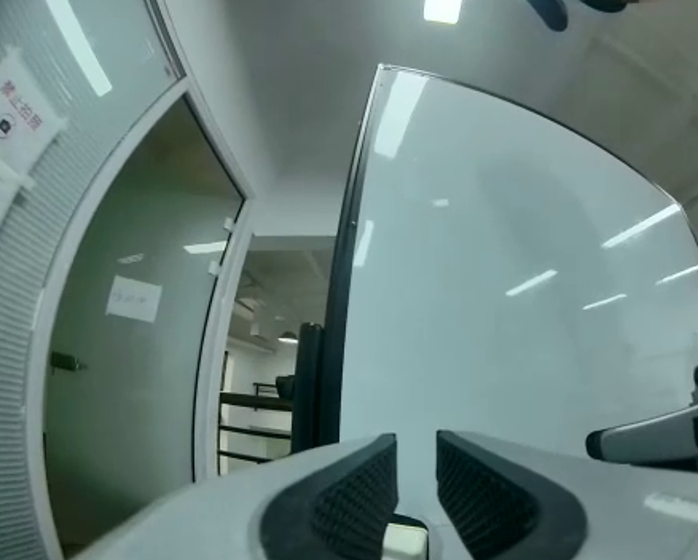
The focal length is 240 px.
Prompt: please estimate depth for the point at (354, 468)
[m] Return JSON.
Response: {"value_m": 0.067}

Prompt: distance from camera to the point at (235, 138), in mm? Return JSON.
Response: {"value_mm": 1548}

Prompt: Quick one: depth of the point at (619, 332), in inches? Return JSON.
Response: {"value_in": 8.0}

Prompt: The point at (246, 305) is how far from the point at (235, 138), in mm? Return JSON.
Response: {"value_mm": 3566}

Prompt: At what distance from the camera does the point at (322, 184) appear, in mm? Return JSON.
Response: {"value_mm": 2005}

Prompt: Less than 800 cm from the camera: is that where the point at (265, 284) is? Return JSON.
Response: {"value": true}

